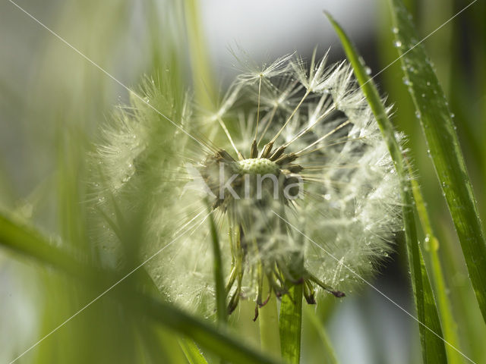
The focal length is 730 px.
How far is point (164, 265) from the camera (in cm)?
10.9
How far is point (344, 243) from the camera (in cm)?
10.9
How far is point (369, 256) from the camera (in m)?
0.115
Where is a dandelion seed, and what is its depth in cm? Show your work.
Pixel: (264, 181)
Edges: (116, 195), (394, 174)
Size in pixels = sqrt((394 - 116)**2 + (195 - 174)**2) = 279 px
Physical size ~ 4.4 cm
Depth = focal length * physical size / size in pixels = 730 * 4.4 / 279 = 11.5 cm
